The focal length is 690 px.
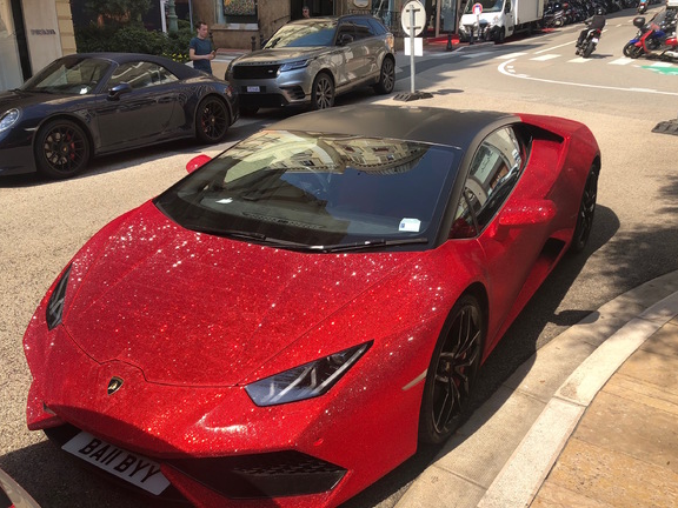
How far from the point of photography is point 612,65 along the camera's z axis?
2084 centimetres

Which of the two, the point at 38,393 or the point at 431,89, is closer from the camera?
the point at 38,393

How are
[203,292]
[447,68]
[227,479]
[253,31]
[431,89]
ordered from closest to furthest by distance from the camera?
[227,479], [203,292], [431,89], [447,68], [253,31]

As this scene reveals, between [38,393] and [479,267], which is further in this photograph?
[479,267]

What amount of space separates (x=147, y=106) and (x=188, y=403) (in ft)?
24.5

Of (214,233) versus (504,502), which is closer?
(504,502)

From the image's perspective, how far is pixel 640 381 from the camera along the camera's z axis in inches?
142

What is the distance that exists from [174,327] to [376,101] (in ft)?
39.0

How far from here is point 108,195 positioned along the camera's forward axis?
24.3 feet

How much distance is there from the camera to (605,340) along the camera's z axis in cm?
410

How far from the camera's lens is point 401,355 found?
2681mm

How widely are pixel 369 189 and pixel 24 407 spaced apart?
2.04 m

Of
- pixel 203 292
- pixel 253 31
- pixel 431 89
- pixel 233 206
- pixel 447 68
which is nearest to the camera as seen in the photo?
pixel 203 292

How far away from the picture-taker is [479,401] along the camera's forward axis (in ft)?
11.7

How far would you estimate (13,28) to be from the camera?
586 inches

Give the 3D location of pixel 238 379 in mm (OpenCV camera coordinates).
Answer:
(-365, 454, 2483)

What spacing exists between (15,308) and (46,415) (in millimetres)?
2143

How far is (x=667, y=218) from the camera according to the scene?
6.64m

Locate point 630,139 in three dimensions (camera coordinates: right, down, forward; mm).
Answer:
(4371, -1722, 10312)

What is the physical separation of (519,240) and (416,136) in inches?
32.5

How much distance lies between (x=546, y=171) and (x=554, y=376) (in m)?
1.49

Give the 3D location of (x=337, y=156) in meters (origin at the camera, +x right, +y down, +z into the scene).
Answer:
(-0.01, -0.53, 3.77)

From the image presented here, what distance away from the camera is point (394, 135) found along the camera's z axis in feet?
12.7
